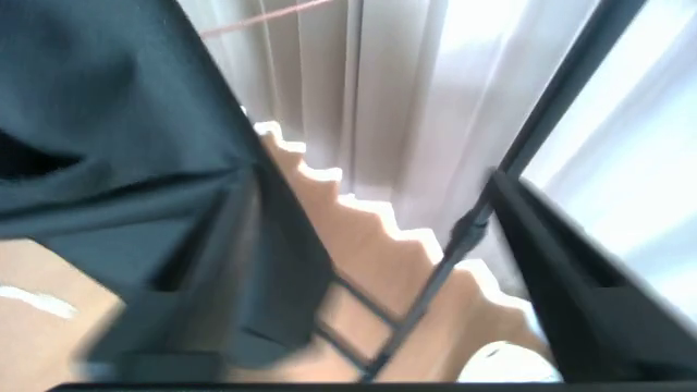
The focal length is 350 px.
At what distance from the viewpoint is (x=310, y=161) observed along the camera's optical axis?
1451mm

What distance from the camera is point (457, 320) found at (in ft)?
3.83

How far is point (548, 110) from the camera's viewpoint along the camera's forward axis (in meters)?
0.25

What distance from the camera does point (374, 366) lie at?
106.0 centimetres

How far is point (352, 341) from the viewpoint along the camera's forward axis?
1118 mm

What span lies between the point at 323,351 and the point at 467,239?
83.8 centimetres

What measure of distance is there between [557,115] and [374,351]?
101.6 cm

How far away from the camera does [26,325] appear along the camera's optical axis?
3.718ft

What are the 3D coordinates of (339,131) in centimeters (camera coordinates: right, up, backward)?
(-2.5, 22.1, -119.3)

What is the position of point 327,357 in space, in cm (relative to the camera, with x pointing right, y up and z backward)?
(-6.0, -50.0, -108.4)

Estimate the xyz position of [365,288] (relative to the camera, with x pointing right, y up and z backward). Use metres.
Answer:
(0.065, -0.317, -1.216)

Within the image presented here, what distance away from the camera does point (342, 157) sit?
129.7 centimetres

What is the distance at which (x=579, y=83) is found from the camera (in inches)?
8.87

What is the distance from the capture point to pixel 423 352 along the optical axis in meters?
1.11

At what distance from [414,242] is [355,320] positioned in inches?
14.49

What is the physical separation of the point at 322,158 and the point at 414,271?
0.55 metres

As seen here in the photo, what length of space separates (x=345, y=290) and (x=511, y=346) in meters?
0.55

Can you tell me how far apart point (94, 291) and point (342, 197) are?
941mm
